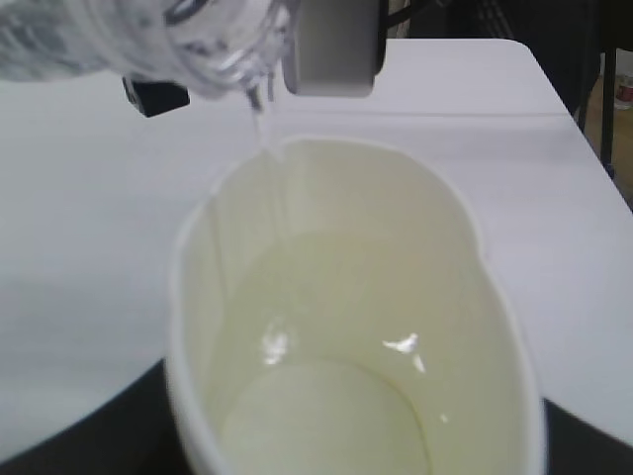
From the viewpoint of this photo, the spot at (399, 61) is 513 millimeters away.
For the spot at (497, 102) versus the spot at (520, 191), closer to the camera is the spot at (520, 191).
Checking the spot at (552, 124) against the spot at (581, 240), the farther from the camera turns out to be the spot at (552, 124).
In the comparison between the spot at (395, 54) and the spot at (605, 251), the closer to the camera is the spot at (605, 251).
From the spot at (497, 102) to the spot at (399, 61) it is 124 millimeters.
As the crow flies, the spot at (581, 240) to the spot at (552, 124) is 145 millimeters.
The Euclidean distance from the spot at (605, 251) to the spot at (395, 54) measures 321 millimeters.
